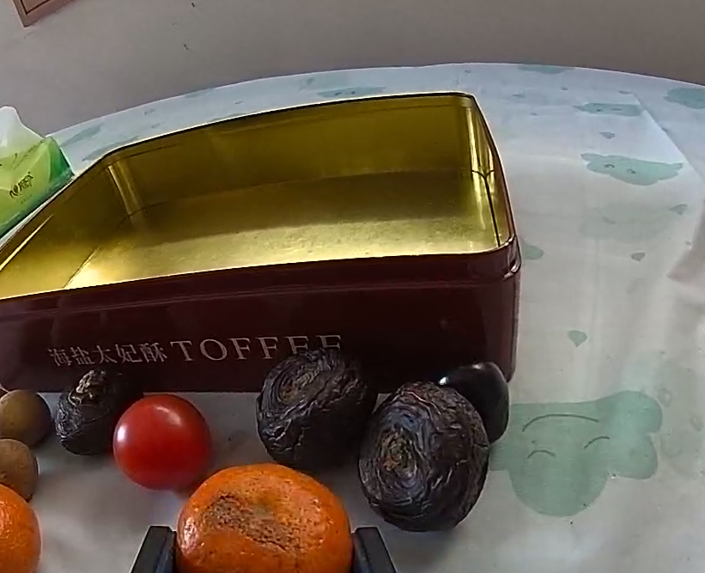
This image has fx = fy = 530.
(1) Between pixel (404, 56) and the rough-topped mandarin at (264, 547), what's the distance (cm)?
Solution: 68.6 centimetres
(2) Is the gap between the camera and the rough-topped mandarin at (264, 547) smaller than 20 centimetres? True or false?
Solution: true
(3) Taking 100 centimetres as the threshold, is pixel (461, 70) beyond it from the camera? True or false?
Solution: false
(4) Estimate the true distance between pixel (338, 18) and pixel (99, 103). (in cm)
Solution: 48.7 centimetres
(5) Pixel (690, 400) — depth (cm)?
Solution: 15.0 centimetres
